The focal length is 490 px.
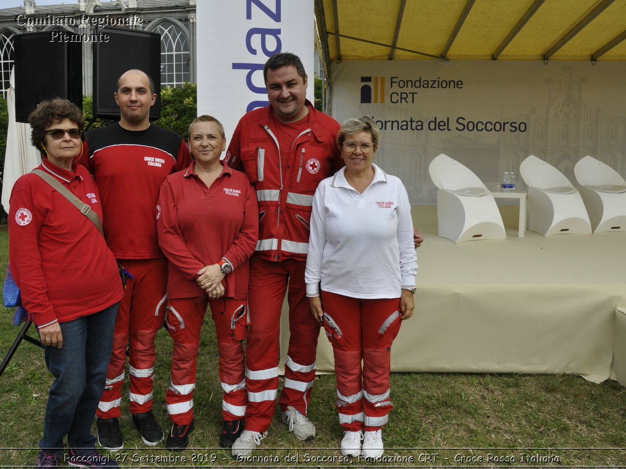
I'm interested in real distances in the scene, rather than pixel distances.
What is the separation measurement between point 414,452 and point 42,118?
2.36 m

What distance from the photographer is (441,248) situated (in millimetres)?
4357

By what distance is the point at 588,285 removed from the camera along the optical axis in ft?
10.6

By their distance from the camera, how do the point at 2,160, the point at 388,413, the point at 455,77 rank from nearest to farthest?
the point at 388,413, the point at 455,77, the point at 2,160

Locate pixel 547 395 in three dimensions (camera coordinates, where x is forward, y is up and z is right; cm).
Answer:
(309, -103, 149)

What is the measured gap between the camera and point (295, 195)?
2502mm

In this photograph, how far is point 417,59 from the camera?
24.5 feet

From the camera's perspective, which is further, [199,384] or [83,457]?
[199,384]

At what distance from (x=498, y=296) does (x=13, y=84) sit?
4243 millimetres

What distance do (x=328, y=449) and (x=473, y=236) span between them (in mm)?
2799

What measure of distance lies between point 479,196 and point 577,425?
8.59 ft

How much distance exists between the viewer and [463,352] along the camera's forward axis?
334 cm

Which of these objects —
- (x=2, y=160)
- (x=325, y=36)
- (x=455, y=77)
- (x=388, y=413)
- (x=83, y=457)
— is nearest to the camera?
(x=83, y=457)

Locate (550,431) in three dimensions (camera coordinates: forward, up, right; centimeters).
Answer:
(271, -110, 132)

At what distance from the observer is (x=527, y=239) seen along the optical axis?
15.5 feet

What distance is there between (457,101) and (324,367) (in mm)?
5665

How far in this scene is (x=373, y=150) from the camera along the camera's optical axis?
7.79 feet

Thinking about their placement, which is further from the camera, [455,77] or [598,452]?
[455,77]

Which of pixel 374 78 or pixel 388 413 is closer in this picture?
pixel 388 413

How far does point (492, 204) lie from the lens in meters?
4.76

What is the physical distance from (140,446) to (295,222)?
1415mm

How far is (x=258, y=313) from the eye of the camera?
8.30ft

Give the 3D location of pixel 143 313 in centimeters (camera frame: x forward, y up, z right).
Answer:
(246, -40, -86)
